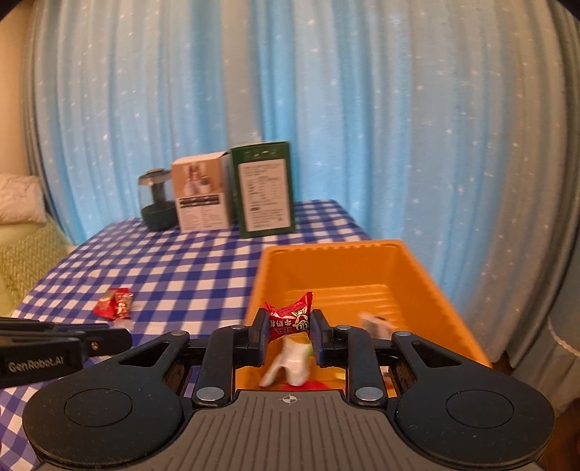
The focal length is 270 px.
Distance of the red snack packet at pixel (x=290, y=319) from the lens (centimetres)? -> about 13.5 centimetres
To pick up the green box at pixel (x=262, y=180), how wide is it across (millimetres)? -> about 121 millimetres
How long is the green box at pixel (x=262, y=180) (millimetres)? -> about 199 millimetres
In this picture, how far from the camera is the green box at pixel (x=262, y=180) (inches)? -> about 21.6 inches
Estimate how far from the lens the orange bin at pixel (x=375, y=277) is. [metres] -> about 0.399 metres
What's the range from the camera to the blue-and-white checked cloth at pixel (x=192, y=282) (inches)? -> about 17.6 inches
